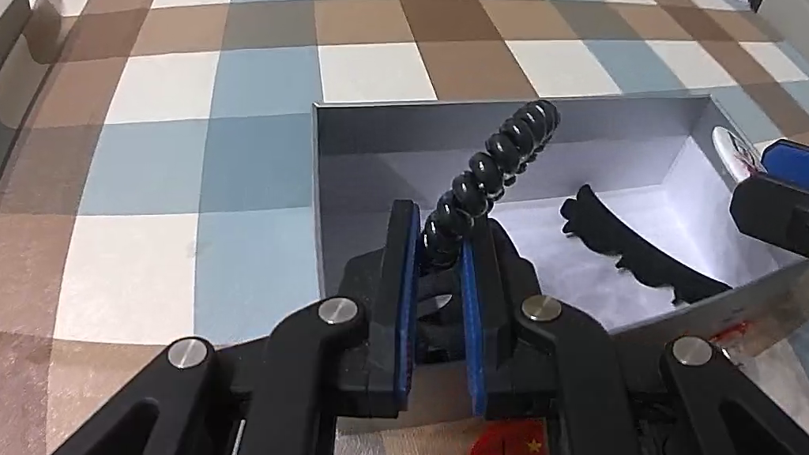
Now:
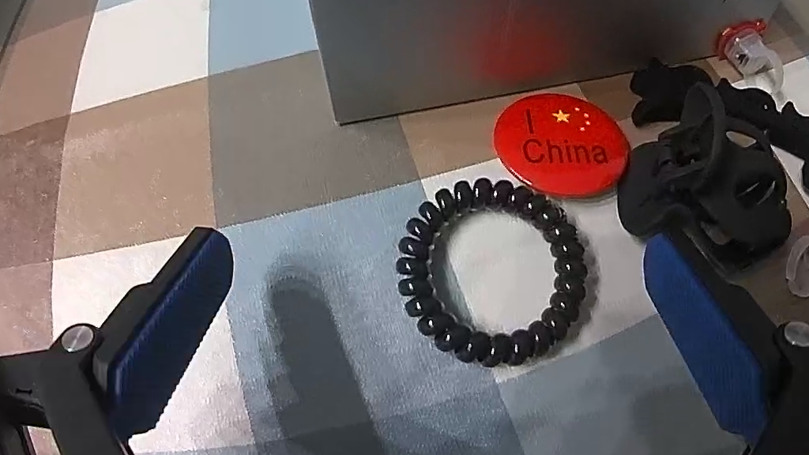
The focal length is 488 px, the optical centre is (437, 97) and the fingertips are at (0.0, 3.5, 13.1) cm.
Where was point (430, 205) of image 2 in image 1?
out of view
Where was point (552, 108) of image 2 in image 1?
[527, 436]
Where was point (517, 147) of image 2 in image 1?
out of view
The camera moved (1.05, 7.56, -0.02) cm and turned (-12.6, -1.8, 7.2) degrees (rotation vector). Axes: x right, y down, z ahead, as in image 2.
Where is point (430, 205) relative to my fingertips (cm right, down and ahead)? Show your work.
Match in image 1: out of view, so can't triangulate
Depth ≈ 13.3 cm
Right of the camera = (x - centre x) * depth / focal length = (430 - 437) * 13.3 / 488 = -0.2 cm
Down from the camera = (y - centre y) * depth / focal length = (205 - 97) * 13.3 / 488 = 2.9 cm
From the fingertips = (right, down, depth) - fingertips = (-0.2, 2.9, 13.3) - (0.0, 3.5, 13.1) = (-0.2, -0.6, 0.2) cm
Would the fingertips close on that exact spot? yes
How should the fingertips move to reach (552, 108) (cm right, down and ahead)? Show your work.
Match in image 1: (527, 436)
Lens distortion: too large to triangulate
Depth ≈ 15.6 cm
Right of the camera = (x - centre x) * depth / focal length = (552 - 437) * 15.6 / 488 = 3.7 cm
Down from the camera = (y - centre y) * depth / focal length = (108 - 97) * 15.6 / 488 = 0.4 cm
From the fingertips = (right, down, depth) - fingertips = (3.7, 0.4, 15.6) - (0.0, 3.5, 13.1) = (3.7, -3.1, 2.5) cm
Would the fingertips close on that exact spot? no
